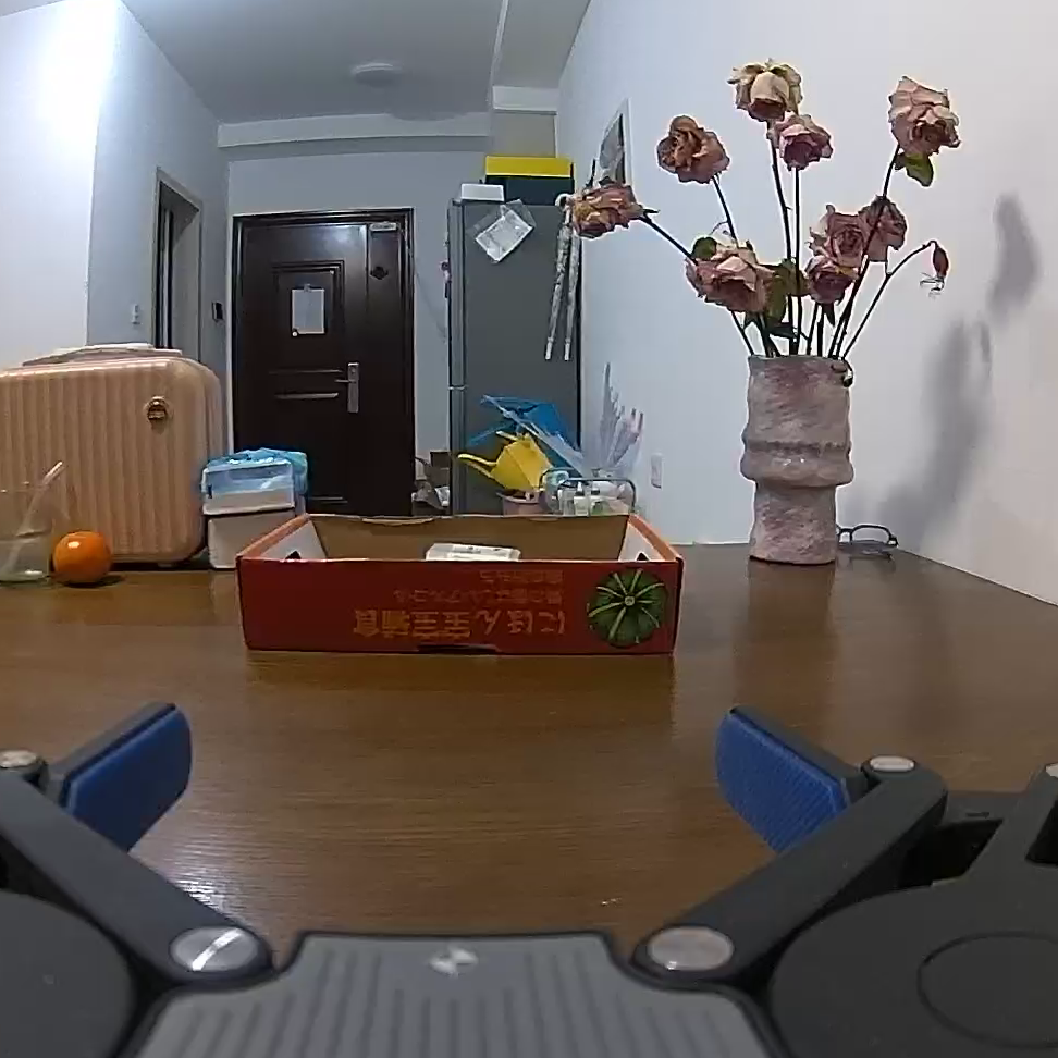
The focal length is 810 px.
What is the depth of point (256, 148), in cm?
474.9
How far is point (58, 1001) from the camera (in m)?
0.04
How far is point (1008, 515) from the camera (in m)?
0.75
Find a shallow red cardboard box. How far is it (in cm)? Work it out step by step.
Pixel: (330, 582)
Endpoints: (239, 583), (679, 585)
Apparent size = sqrt((679 - 239)**2 + (585 - 583)**2) = 440 px
Physical size ~ 32.2 cm
Distance from the camera = focal length * physical size / apparent size = 810 * 32.2 / 440 = 59.3 cm
